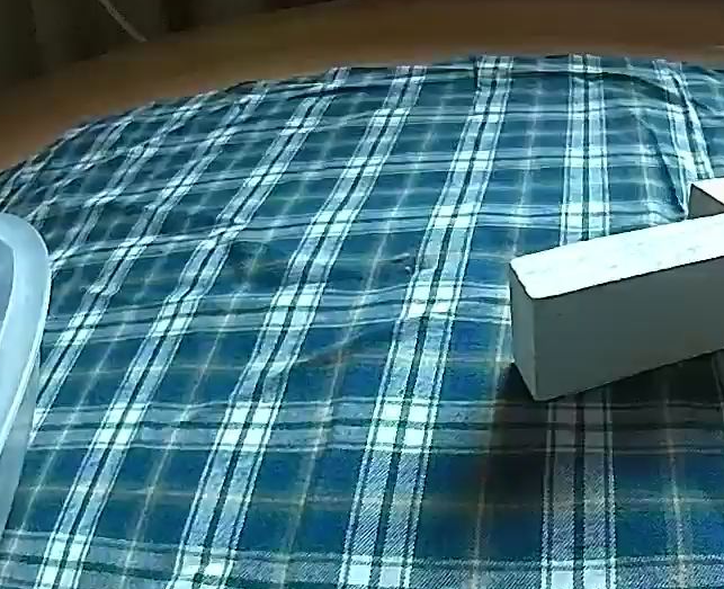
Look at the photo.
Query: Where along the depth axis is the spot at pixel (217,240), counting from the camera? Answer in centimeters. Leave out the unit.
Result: 22.6
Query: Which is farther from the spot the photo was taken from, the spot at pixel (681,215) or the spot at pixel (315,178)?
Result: spot at pixel (315,178)
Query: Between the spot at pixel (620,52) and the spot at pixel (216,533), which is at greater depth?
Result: spot at pixel (620,52)
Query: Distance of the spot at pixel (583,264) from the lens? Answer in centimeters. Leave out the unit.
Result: 13.4
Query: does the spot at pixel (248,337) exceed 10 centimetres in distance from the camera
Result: Yes
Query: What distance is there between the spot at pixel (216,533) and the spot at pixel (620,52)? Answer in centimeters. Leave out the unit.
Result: 27.6
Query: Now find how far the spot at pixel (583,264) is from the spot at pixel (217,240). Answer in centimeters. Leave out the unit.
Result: 13.0
